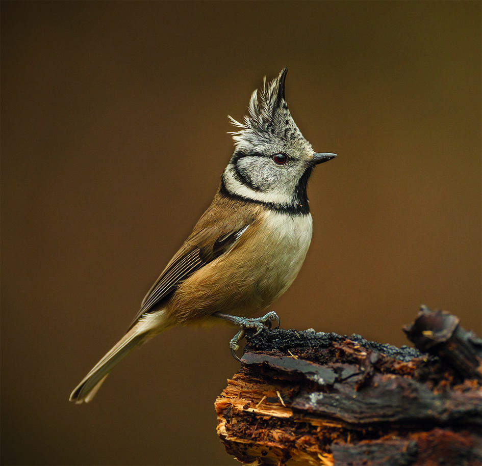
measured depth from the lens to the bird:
19.4 centimetres
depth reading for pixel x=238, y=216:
19.6 centimetres
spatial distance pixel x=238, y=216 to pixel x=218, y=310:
2.8 centimetres
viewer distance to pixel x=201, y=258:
20.0 centimetres
